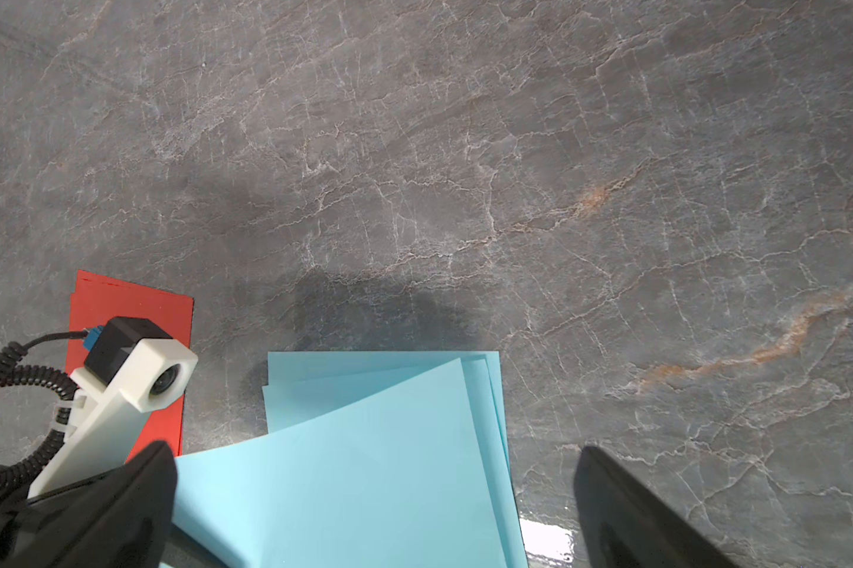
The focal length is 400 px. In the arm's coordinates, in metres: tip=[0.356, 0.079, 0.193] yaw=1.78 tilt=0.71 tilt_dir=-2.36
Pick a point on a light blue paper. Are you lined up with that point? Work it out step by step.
Light blue paper: at (300, 401)
Going straight down, the gripper lands at: (490, 357)
Error right in the picture ≈ -0.149 m
Error up in the picture ≈ -0.044 m
Picture right, in the arm's axes = (cos(yaw), sin(yaw)) = (cos(1.78), sin(1.78)) = (-0.208, 0.978)
Picture up, in the arm's axes = (-sin(yaw), cos(yaw)) = (-0.978, -0.208)
Move = error right × picture right + error up × picture up = -0.149 × (-0.208, 0.978) + (-0.044) × (-0.978, -0.208) = (0.074, -0.137) m
Target = tip + move = (0.356, 0.079) + (0.074, -0.137) = (0.430, -0.058) m
Distance to move = √(0.074² + (-0.137)²) = 0.156 m
Lined up (within 0.02 m)? 0.156 ≥ 0.02, so no
